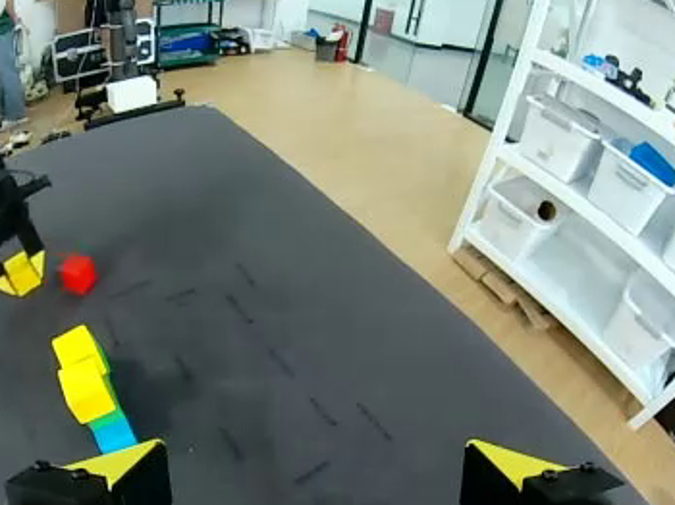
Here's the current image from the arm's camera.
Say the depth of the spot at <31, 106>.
That's 2.385 m.

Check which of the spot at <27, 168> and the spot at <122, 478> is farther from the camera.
That would be the spot at <27, 168>.

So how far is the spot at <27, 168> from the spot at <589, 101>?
Looks like 1.891 m.

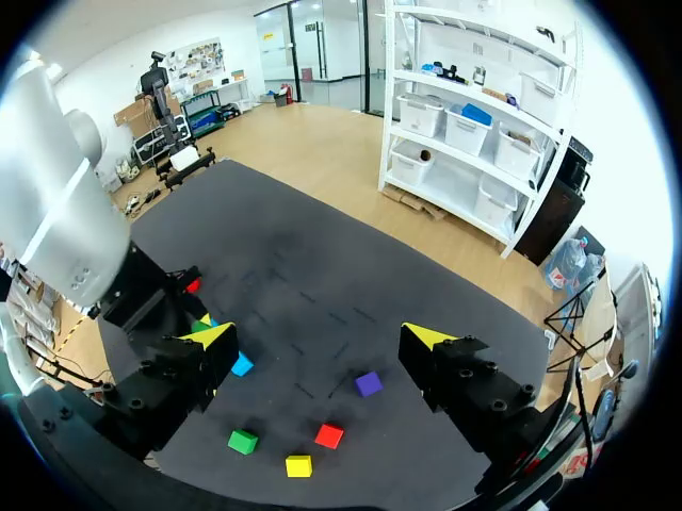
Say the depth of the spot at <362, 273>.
That's 0.423 m.

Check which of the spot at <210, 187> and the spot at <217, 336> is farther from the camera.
That would be the spot at <210, 187>.

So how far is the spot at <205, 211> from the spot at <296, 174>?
Looks like 1.470 m.

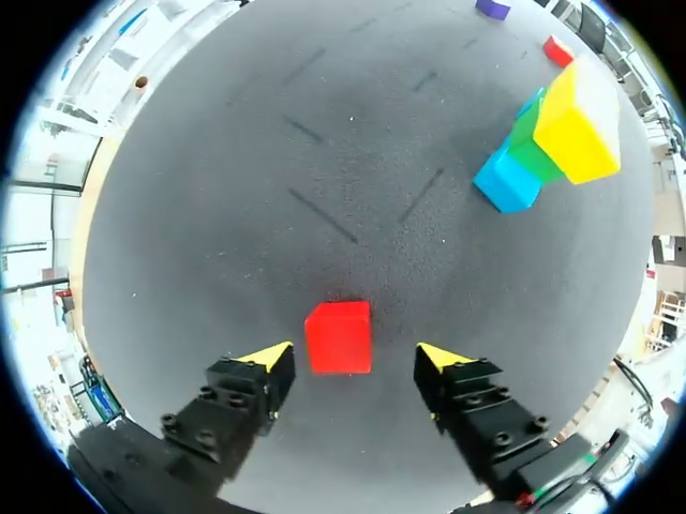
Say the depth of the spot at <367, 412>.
That's 0.132 m.

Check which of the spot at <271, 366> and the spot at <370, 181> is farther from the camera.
That would be the spot at <370, 181>.

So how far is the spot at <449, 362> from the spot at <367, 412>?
Looks like 0.088 m.

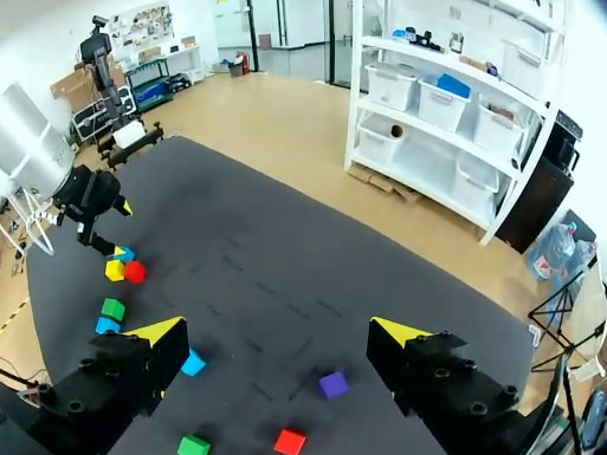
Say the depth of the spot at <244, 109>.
That's 2.497 m.

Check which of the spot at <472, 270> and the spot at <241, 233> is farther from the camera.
That would be the spot at <472, 270>.

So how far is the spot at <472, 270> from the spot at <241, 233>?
Looks like 1.343 m.

